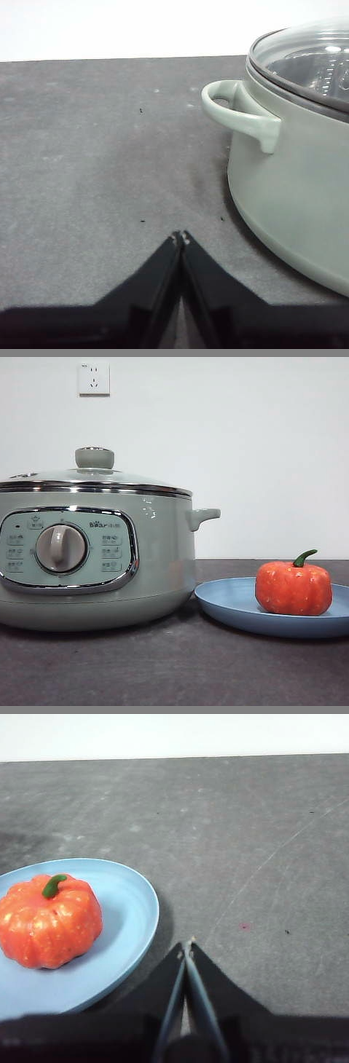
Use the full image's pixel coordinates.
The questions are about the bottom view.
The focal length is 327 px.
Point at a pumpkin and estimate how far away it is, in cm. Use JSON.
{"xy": [49, 920], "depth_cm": 23.7}
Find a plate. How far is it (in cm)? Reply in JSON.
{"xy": [129, 909], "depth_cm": 31.8}
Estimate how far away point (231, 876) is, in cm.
36.0
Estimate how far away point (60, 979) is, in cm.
26.0
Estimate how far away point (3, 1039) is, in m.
0.051
